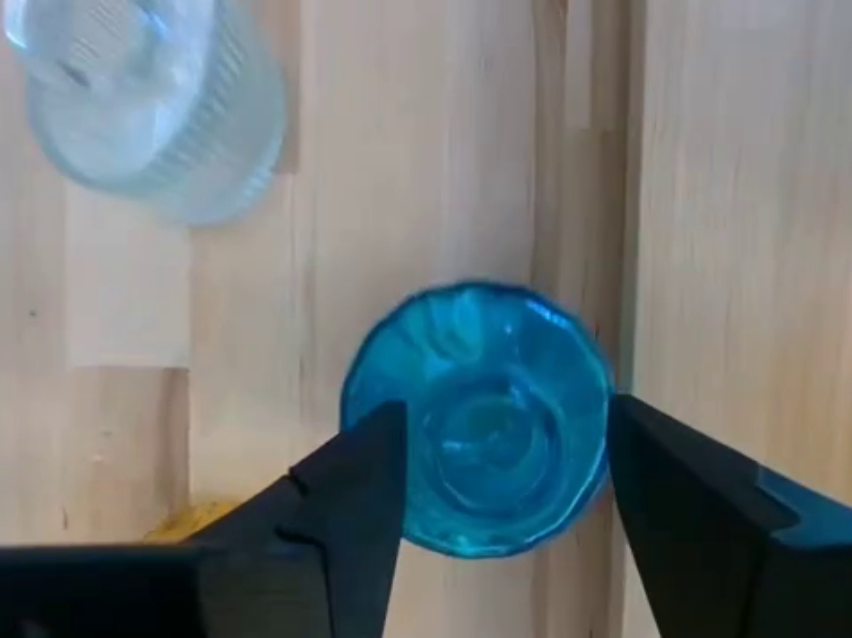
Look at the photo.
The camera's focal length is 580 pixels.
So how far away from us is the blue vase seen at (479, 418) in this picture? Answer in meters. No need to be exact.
0.11 m
